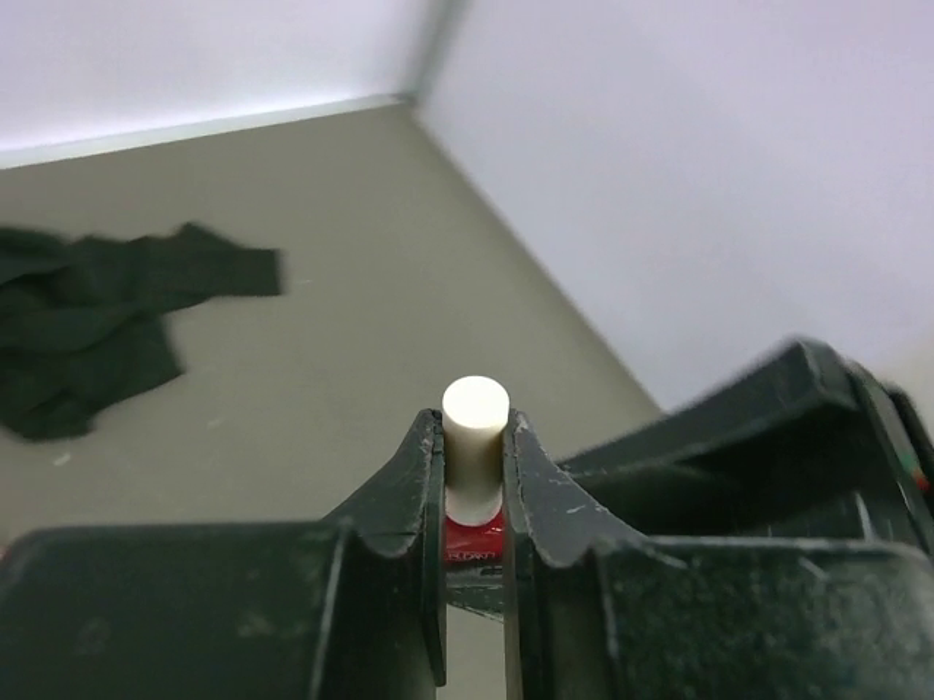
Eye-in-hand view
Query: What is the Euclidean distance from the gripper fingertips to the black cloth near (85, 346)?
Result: 16.6 in
